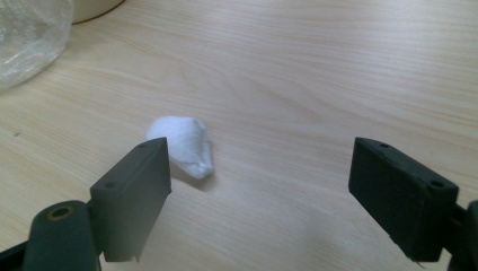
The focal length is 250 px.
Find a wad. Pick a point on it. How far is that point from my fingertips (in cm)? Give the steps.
Where the fingertips would meet: at (257, 154), depth ≈ 11.2 cm
Wad: at (183, 145), depth ≈ 14.0 cm
Ahead = object depth - fingertip depth = 14.0 - 11.2 = 2.8 cm
Right of the fingertips ≈ -4.0 cm
Down from the fingertips ≈ -0.3 cm
Distance = sqrt(ahead^2 + right^2 + down^2) = sqrt(2.8^2 + (-4.0)^2 + (-0.3)^2) = 4.9 cm
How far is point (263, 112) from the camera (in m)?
0.174
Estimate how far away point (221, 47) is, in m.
0.215
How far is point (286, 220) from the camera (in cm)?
13.4
